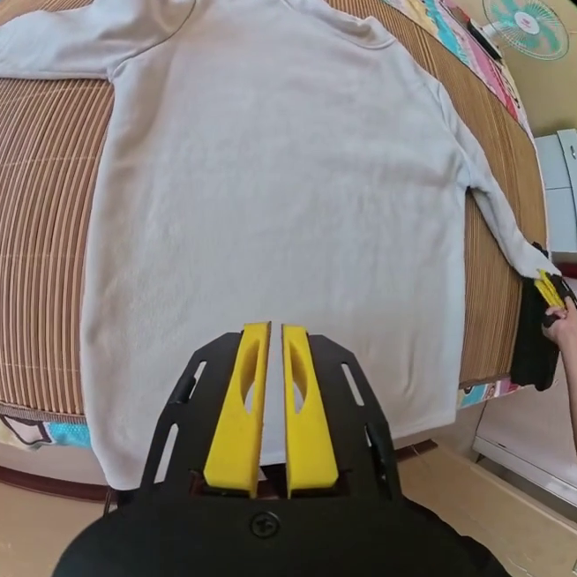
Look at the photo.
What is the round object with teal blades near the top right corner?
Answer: An electric fan
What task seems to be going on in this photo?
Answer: Someone seems to be using grippers to fold or straighten a garment on a table.
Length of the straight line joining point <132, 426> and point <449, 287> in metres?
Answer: 0.474 m
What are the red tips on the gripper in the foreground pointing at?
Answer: The gripper's tips are yellow, not red, and they point at the white garment.
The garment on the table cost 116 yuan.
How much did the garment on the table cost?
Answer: 116 yuan
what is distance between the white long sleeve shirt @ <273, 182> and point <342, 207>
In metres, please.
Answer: 0.088 m
